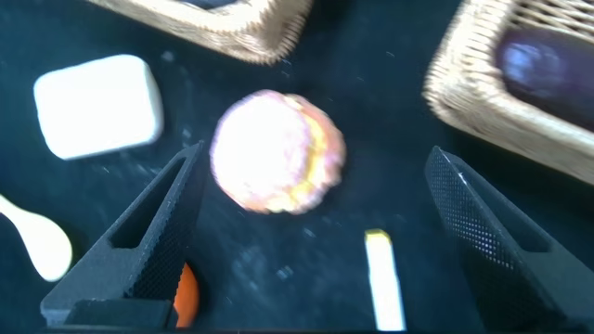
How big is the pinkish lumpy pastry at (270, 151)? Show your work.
Actual size ~ 7.6 cm
Edges: (214, 140), (341, 166)
Size in pixels = sqrt((341 - 214)**2 + (166 - 140)**2) = 130 px
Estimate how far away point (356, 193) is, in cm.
20.7
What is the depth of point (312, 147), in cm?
16.5
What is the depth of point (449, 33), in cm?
18.9
